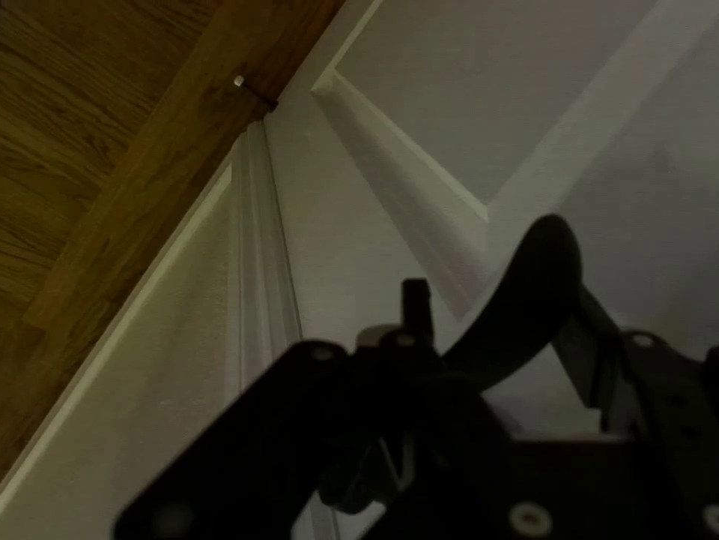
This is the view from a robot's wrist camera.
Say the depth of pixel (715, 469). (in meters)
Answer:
Approximately 0.08 m.
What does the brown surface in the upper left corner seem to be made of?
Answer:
Wood, or a wood-look material
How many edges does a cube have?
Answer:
12 edges
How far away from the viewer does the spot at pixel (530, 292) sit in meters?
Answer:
Approximately 0.16 m.
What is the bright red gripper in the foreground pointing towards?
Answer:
The gripper is black, not red; it points towards the pale panelled surface
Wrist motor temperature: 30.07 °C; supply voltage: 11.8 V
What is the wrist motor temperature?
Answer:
30.07 °C
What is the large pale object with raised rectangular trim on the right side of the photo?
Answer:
It looks like a white panelled door.
